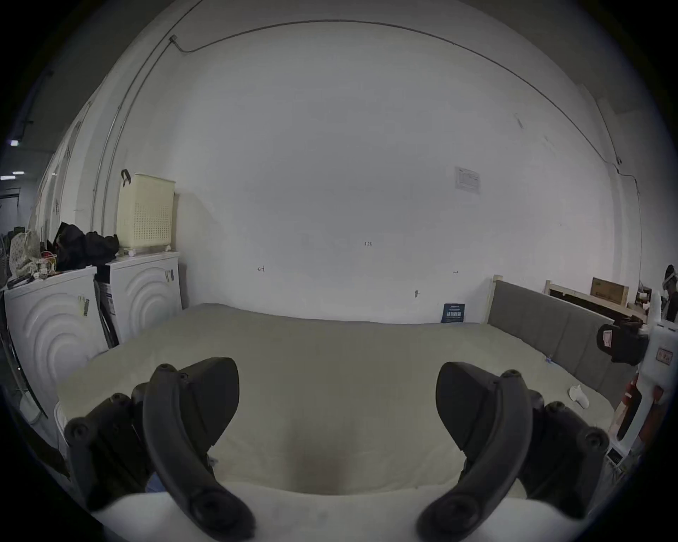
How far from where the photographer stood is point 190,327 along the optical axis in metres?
0.794

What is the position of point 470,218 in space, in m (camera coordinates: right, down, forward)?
(0.878, -0.358, 1.136)

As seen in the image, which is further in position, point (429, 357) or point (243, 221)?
point (243, 221)

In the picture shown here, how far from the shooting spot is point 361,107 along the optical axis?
1.027 m

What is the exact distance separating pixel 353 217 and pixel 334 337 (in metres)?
0.681

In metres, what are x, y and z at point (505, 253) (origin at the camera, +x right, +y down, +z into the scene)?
(1.237, -0.134, 1.163)

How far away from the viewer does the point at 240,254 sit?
3.860ft

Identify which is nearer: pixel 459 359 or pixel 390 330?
pixel 459 359

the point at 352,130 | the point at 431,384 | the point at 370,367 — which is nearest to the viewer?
the point at 431,384

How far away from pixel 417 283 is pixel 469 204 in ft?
2.152

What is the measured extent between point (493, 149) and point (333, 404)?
1880mm

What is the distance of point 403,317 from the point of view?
1227 millimetres

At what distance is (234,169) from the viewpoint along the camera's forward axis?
1.092 meters

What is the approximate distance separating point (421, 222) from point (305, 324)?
3.000ft

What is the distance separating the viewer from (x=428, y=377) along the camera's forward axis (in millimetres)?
630

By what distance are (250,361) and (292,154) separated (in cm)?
114.8

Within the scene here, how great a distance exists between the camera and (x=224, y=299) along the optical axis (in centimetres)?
121.7

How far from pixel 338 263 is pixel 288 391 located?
2.566 feet

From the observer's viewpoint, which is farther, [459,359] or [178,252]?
[178,252]

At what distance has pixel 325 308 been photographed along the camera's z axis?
1216mm

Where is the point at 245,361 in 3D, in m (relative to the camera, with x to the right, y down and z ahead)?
(-0.351, 0.335, 0.651)

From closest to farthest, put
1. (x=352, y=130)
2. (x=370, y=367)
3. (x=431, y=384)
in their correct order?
(x=431, y=384), (x=370, y=367), (x=352, y=130)

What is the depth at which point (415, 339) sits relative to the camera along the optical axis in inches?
37.35
